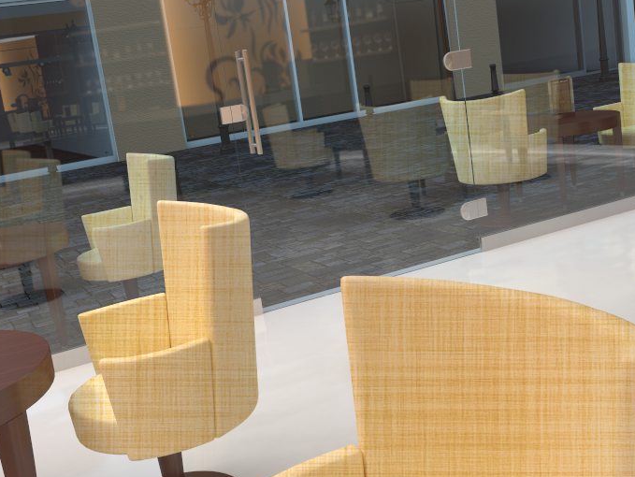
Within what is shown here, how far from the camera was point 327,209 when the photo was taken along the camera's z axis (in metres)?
5.09

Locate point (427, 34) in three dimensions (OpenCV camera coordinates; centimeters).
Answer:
(70, -130, 525)

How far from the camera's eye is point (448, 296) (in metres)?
1.60

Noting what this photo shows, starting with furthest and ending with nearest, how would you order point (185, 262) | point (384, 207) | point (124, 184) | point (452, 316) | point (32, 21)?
1. point (384, 207)
2. point (124, 184)
3. point (32, 21)
4. point (185, 262)
5. point (452, 316)

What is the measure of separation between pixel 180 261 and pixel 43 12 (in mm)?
1921

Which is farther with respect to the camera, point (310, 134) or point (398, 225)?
point (398, 225)

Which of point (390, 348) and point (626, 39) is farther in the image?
point (626, 39)

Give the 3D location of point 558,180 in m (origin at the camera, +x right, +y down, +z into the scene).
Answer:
(1.71, -0.41, 5.89)

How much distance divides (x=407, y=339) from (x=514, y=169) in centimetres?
428

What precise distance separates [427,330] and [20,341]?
1.63 metres

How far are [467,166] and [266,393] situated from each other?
7.97 ft

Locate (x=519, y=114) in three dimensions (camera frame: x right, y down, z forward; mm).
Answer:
(1379, -847, 5660)

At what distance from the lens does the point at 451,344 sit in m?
1.62

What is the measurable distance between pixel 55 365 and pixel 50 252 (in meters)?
0.61

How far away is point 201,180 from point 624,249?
8.78 feet

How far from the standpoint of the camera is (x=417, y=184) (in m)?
5.36

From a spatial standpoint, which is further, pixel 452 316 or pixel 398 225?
pixel 398 225

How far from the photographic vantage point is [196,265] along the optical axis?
3.02 metres

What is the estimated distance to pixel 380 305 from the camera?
165cm

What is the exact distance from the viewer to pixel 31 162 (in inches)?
168

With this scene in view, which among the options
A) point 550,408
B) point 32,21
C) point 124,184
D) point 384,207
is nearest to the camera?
point 550,408

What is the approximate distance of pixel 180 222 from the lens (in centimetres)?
303

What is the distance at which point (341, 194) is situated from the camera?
512 centimetres
